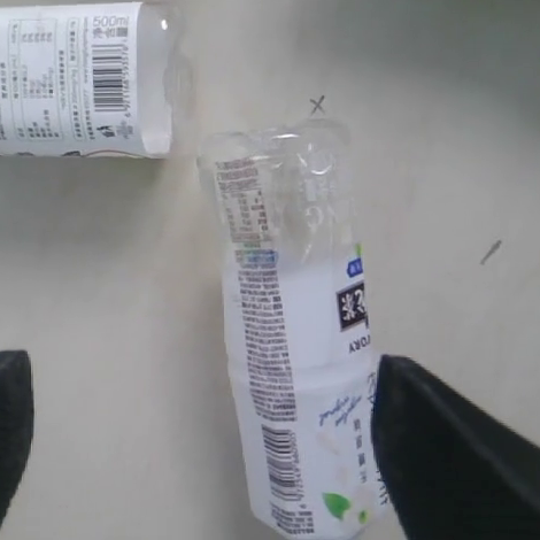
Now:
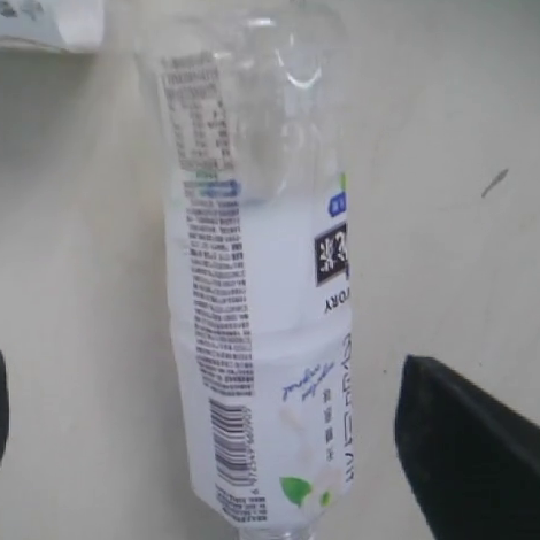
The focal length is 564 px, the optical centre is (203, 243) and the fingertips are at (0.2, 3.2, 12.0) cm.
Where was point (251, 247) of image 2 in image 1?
[288, 299]
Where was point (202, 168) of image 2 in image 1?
[248, 240]
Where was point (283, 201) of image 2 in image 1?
[310, 264]
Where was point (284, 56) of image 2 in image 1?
[305, 158]
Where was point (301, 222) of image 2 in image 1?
[325, 280]
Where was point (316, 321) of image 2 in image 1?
[343, 359]
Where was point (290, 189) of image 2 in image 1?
[314, 254]
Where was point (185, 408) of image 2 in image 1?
[242, 436]
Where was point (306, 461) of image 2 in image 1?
[343, 479]
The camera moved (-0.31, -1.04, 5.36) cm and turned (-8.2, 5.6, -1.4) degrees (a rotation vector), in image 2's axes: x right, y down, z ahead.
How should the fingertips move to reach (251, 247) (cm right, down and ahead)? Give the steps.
Match in image 1: (288, 299)
Lens distortion: small
With the camera's turn undone = (288, 299) rotated by (8.2, -5.6, 1.4) degrees = (232, 219)
Disparity in y = 219 - 247 = -28 px
Pixels from centre = 219 - 243 = -24 px
Depth = (focal length · move down - pixels from centre · move ahead) / disparity = (564 · (-1.04) - (-24) · 5.36) / (-28) = (-586.56 - (-128.64)) / (-28) = -457.92 / (-28) = 16.4 cm
Right of the camera = (x - centre x) · depth / focal length = (251 - 203) · 16.4 / 564 = 1.4 cm
Down from the camera = (y - centre y) · depth / focal length = (247 - 243) · 16.4 / 564 = 0.1 cm
From the fingertips = (right, down, depth) - fingertips = (1.4, 0.1, 16.4) - (0.2, 3.2, 12.0) = (1.2, -3.1, 4.4) cm
Between the fingers? no
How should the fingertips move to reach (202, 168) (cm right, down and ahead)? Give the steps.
Match in image 1: (248, 240)
Lens distortion: small
With the camera's turn undone = (248, 240) rotated by (8.2, -5.6, 1.4) degrees = (194, 159)
Disparity in y = 159 - 168 = -9 px, too small to triangulate
Estimated depth ≈ 16.4 cm
Right of the camera = (x - centre x) · depth / focal length = (202 - 203) · 16.4 / 564 = 0.0 cm
Down from the camera = (y - centre y) · depth / focal length = (168 - 243) · 16.4 / 564 = -2.2 cm
From the fingertips = (right, down, depth) - fingertips = (0.0, -2.2, 16.4) - (0.2, 3.2, 12.0) = (-0.2, -5.4, 4.4) cm
Between the fingers? no
